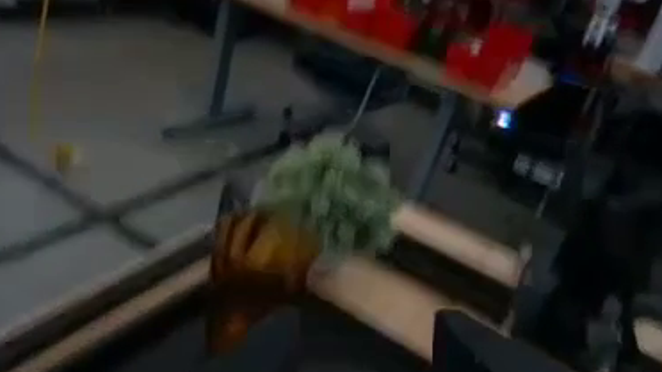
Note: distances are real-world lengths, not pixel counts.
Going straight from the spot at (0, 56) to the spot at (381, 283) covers 3.06 metres.
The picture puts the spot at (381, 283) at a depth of 0.65 metres.
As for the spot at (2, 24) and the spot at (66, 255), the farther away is the spot at (2, 24).
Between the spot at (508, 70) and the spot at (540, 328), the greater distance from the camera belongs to the spot at (508, 70).
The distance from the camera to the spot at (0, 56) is 3.02 metres.
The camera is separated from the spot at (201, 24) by 4.36 metres.
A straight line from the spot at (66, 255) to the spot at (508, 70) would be 1.59 metres long.
